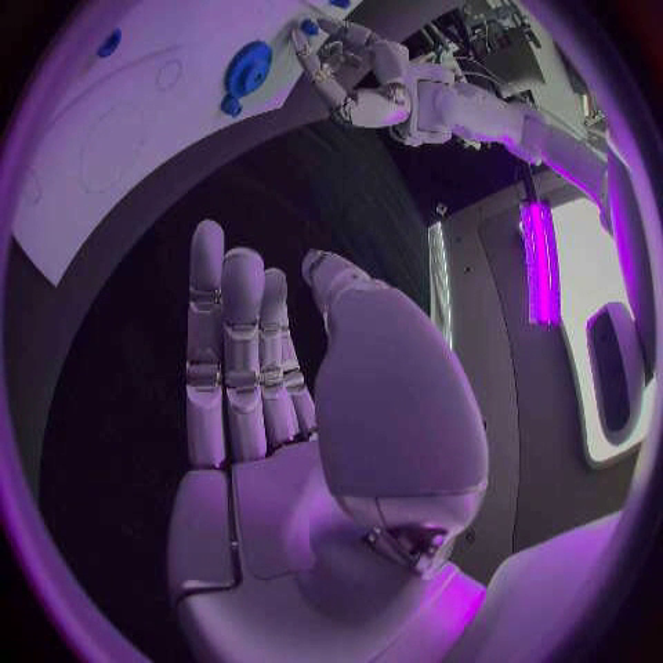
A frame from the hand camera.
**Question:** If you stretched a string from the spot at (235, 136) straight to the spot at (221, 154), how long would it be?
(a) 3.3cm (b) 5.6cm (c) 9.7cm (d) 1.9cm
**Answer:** a

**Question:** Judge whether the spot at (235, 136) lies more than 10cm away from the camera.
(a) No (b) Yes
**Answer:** b

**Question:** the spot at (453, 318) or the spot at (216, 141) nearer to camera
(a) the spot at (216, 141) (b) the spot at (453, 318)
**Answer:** a

